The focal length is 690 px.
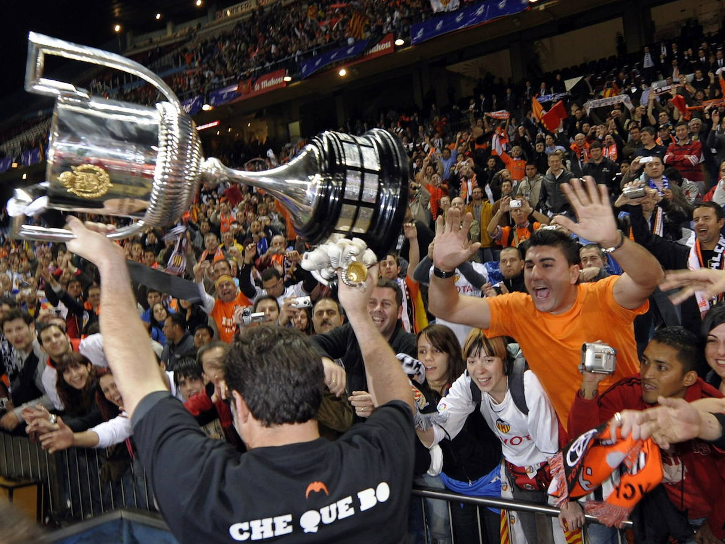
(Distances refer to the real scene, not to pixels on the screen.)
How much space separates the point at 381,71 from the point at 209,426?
690 inches

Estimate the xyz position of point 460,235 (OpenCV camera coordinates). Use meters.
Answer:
(0.38, -0.14, 2.71)

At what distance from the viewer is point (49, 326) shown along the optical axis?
14.5 feet

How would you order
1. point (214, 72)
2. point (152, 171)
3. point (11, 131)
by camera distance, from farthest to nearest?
point (11, 131), point (214, 72), point (152, 171)

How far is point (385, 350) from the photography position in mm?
1678

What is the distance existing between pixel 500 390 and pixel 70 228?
1977 mm

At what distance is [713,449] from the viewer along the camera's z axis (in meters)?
2.25

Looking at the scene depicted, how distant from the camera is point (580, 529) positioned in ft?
7.96

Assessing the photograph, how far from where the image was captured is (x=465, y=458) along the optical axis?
295cm

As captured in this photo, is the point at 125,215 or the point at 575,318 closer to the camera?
the point at 125,215

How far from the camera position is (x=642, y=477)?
70.5 inches

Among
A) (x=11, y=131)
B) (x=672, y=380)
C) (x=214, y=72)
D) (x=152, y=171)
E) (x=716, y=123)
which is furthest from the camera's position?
(x=11, y=131)

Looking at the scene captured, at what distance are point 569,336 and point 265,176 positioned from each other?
166cm

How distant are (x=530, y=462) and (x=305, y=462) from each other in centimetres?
174

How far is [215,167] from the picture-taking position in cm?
152

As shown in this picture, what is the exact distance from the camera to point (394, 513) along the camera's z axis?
1.41m

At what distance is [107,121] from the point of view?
1.43 m

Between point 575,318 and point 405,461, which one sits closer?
point 405,461

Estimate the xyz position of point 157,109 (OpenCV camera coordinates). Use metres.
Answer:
(-0.44, -0.35, 1.49)

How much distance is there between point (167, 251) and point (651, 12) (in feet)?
44.1

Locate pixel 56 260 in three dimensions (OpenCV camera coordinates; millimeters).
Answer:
(-4901, -191, 11049)

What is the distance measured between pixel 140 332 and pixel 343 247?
486 mm

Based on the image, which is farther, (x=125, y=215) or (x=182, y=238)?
(x=182, y=238)
